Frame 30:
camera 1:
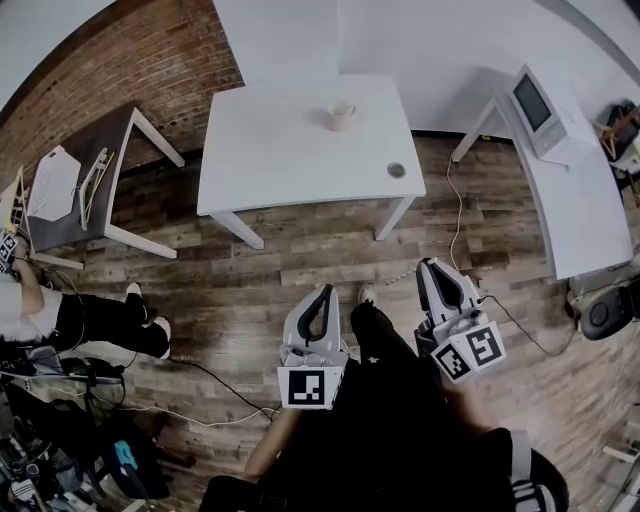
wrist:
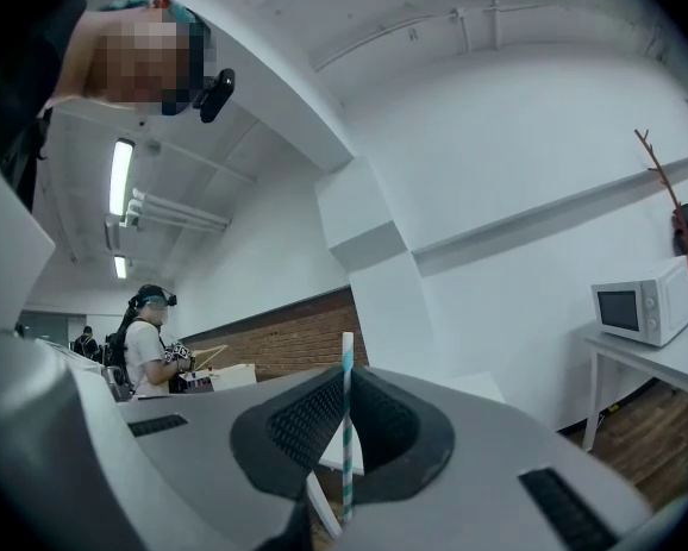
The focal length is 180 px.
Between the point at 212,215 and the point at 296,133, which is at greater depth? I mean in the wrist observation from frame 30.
The point at 212,215.

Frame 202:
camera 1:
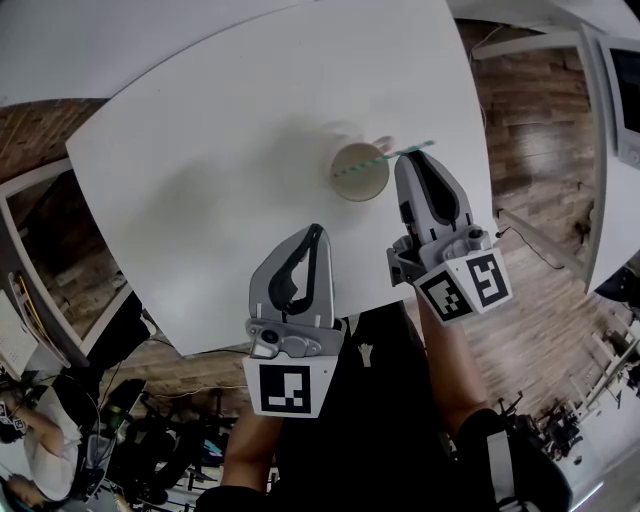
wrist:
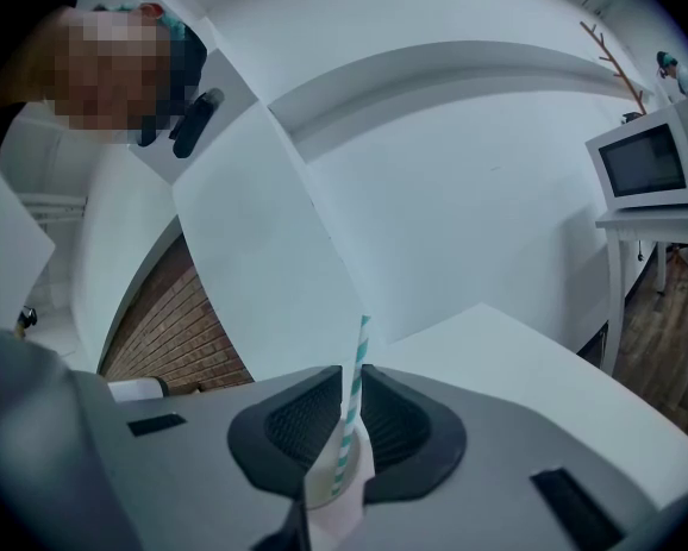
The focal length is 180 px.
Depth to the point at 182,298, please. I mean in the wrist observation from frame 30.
About 312.1 centimetres.

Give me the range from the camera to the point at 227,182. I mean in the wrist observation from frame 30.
About 188.3 centimetres.

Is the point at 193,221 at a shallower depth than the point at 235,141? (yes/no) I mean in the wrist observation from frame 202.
No.

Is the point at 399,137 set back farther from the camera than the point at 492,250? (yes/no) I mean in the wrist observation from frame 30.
Yes.

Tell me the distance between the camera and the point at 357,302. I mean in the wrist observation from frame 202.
About 37.4 centimetres.

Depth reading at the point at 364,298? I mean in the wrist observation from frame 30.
About 103.2 centimetres.

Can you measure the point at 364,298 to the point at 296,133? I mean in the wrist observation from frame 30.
About 96.8 centimetres.

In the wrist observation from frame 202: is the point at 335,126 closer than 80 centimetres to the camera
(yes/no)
Yes.

